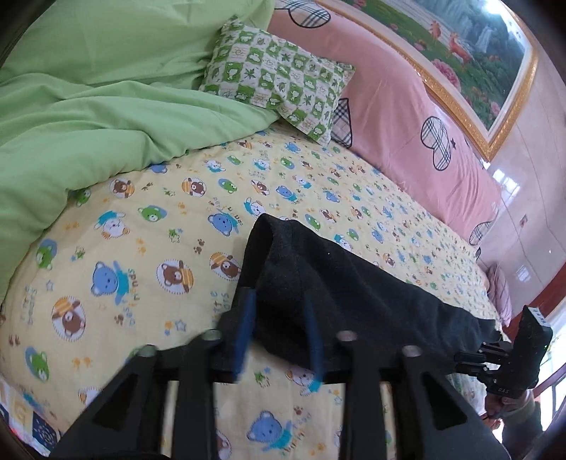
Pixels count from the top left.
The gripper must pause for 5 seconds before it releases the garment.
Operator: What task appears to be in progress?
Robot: Handling or folding a dark garment
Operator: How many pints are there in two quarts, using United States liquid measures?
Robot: There are four pints in two quarts.
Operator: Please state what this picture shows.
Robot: The picture shows a dark garment lying on a bed with a cartoon-patterned sheet, with dark gripper fingers in the foreground.
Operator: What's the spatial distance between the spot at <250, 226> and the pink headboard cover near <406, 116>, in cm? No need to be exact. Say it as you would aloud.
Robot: sixty centimetres
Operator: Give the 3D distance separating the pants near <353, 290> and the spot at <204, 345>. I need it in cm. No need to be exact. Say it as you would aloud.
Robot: sixteen centimetres
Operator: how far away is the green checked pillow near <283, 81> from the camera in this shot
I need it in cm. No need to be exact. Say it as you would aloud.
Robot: thirty-eight centimetres
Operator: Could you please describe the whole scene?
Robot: A dark garment lies on a bed covered with a pale yellow sheet printed with colourful cartoon figures. A green and white patterned pillow and light green fabric are towards the upper left, and a pink padded headboard stands behind the bed beneath a gold-framed picture. Blurred dark gripper fingers appear at the bottom, and another black device is visible at the right edge.
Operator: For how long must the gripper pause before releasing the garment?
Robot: The gripper must pause for 5 seconds.
